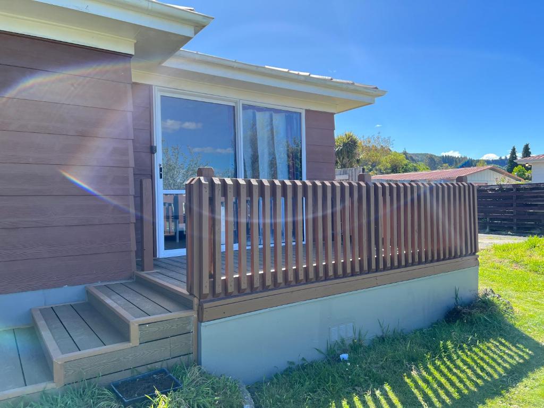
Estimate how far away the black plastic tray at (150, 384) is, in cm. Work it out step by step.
Edge pixels: (115, 395), (175, 377)
True span ≈ 34.6 cm
Span in the image = √((175 - 115)² + (395 - 377)²) = 63 px
Focal length ≈ 360 px
Depth = focal length · true span / span in the image = 360 · 34.6 / 63 = 197.7 cm
